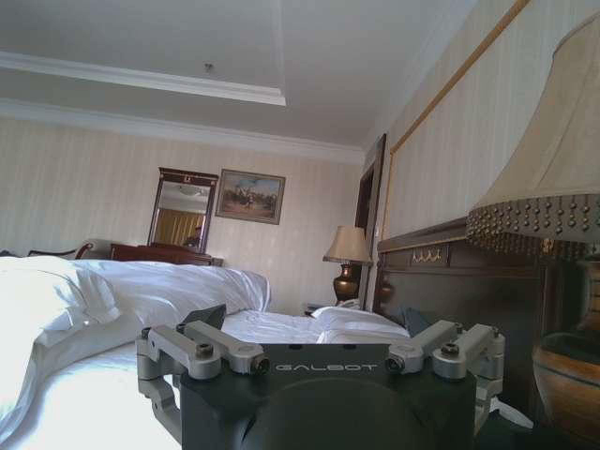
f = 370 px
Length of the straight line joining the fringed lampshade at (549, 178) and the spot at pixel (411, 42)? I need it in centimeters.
241.4
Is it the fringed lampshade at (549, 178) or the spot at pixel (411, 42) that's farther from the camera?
spot at pixel (411, 42)
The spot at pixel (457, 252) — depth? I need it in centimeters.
145.0
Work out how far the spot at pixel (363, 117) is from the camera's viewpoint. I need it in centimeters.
373.5
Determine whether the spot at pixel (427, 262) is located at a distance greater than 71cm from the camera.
yes
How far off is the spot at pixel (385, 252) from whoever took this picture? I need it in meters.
2.577
